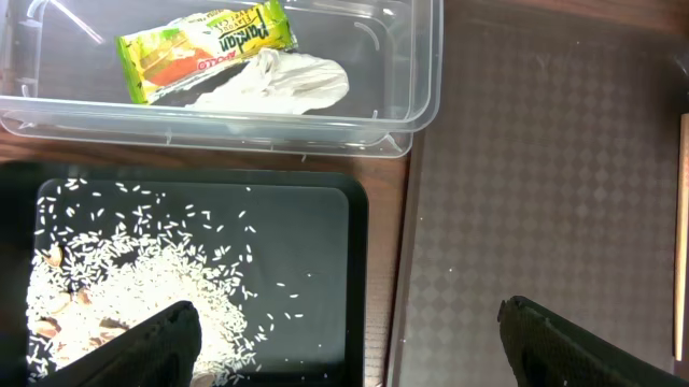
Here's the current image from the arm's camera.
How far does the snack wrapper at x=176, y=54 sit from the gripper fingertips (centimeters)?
Looks like 26.4 centimeters.
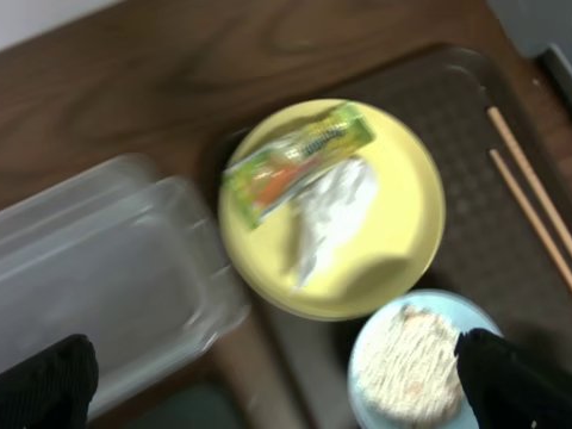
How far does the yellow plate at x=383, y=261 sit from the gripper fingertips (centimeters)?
Looks like 25.8 centimeters.
